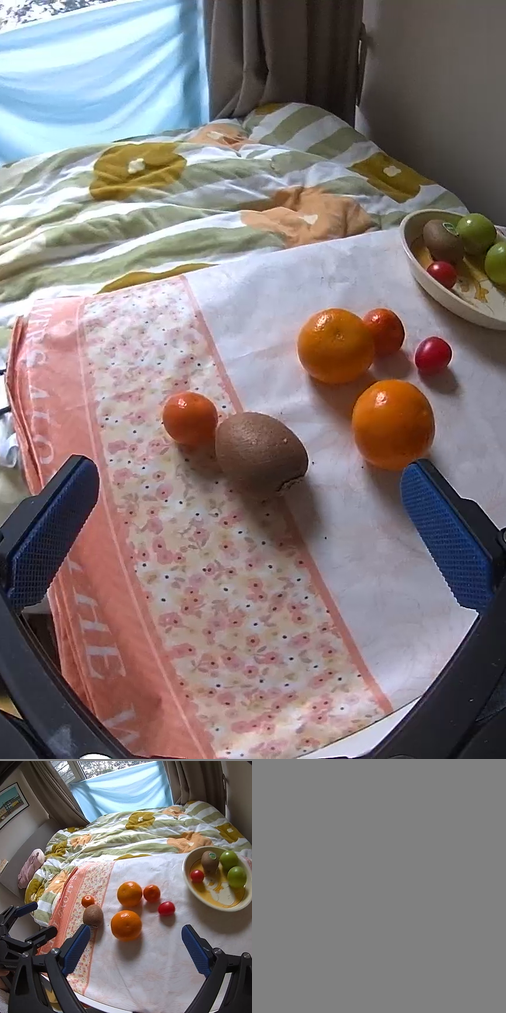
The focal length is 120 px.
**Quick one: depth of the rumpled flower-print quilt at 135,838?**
0.75m

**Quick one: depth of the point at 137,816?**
0.86m

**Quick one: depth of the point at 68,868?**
0.87m

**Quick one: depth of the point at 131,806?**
1.21m

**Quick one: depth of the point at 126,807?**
1.23m

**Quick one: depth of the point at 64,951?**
0.07m

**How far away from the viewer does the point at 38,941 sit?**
0.11m

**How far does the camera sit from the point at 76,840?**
1.00m

